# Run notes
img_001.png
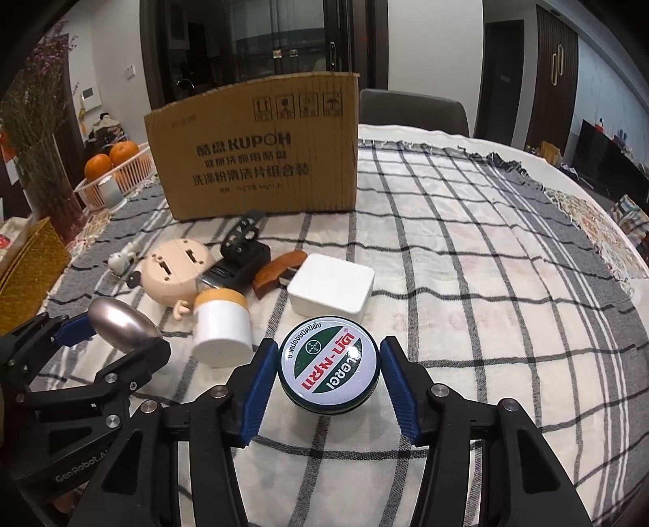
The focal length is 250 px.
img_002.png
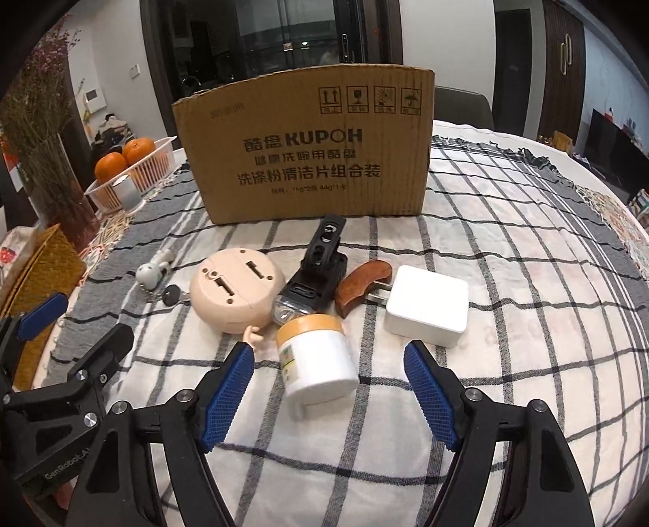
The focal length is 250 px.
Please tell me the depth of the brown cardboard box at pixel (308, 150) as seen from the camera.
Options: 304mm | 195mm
195mm
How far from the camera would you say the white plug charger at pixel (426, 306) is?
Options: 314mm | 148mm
148mm
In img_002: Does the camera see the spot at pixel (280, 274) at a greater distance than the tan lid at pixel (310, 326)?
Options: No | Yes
Yes
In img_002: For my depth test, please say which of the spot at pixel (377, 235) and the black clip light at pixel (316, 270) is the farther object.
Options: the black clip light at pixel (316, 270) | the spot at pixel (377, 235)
the spot at pixel (377, 235)
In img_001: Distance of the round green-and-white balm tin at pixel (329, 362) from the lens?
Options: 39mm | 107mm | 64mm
107mm
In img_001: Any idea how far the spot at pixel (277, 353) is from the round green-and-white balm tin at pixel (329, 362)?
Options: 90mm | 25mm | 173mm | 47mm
25mm
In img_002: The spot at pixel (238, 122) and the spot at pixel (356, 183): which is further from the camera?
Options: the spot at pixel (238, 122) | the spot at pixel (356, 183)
the spot at pixel (356, 183)
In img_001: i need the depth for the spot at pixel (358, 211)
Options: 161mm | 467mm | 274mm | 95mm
274mm
